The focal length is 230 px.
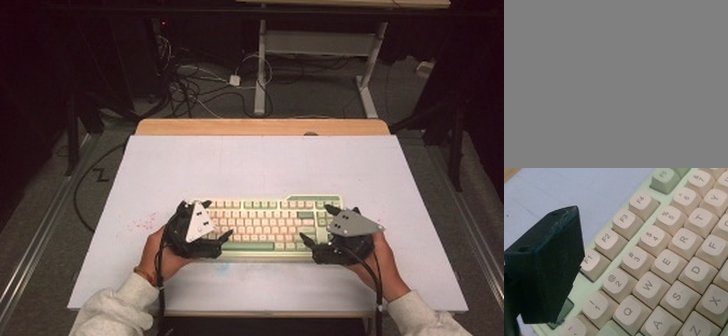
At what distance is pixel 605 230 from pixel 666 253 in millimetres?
48

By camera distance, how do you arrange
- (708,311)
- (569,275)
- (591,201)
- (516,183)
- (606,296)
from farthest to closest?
(516,183) > (591,201) > (606,296) > (708,311) > (569,275)

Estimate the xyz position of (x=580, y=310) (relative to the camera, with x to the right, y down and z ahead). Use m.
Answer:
(-0.021, 0.037, 0.157)

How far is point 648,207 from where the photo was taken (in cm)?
16.9

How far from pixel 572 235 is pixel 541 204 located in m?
0.218

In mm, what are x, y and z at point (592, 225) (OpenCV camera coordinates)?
(-22, -26, 238)

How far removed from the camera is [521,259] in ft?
0.246

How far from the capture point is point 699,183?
160 millimetres

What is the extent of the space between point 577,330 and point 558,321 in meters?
0.021

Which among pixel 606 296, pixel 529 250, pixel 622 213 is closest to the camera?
pixel 529 250

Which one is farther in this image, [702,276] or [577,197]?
[577,197]

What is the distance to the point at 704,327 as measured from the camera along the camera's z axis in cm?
11.6

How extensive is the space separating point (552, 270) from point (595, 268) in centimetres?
7.7

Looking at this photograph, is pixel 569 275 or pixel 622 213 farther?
pixel 622 213

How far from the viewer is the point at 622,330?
5.50 inches

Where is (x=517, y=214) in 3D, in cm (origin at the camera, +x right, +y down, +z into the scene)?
(-11.9, -4.6, 30.7)

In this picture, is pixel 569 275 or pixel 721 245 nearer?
pixel 569 275

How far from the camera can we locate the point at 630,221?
0.546 ft

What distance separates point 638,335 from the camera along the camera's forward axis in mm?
133

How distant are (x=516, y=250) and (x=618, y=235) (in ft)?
0.313

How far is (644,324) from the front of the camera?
0.133m

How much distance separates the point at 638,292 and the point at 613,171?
17.5 centimetres

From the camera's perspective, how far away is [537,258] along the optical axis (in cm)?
7.6
